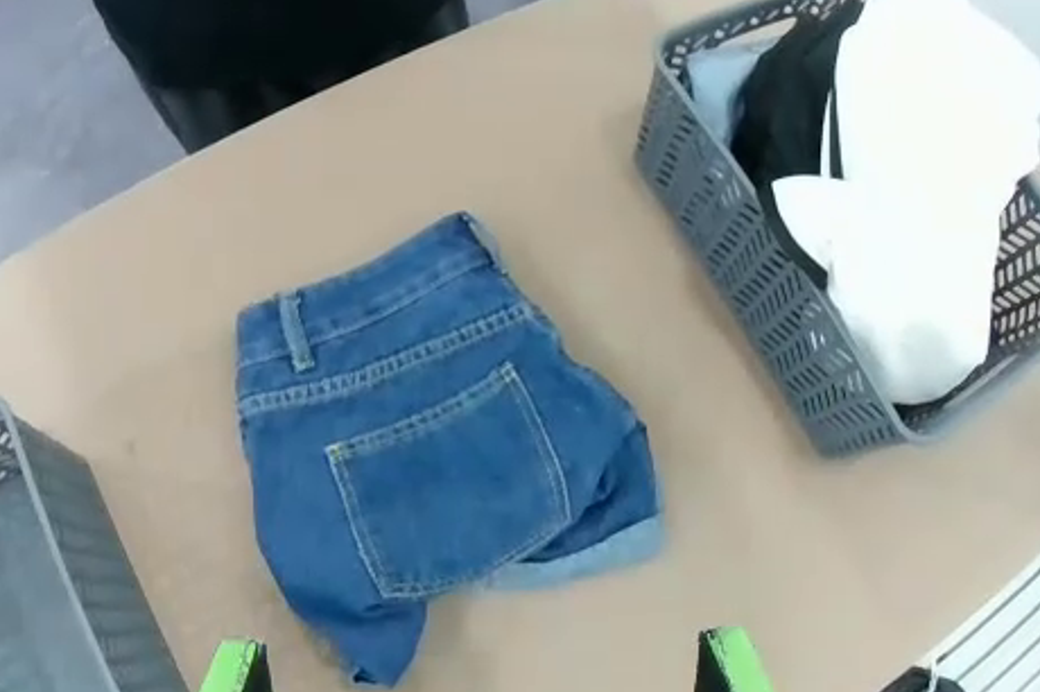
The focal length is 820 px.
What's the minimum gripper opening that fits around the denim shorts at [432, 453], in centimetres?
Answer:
22.5 cm
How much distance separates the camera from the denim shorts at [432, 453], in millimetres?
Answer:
502 mm
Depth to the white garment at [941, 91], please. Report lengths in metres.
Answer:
0.372 m
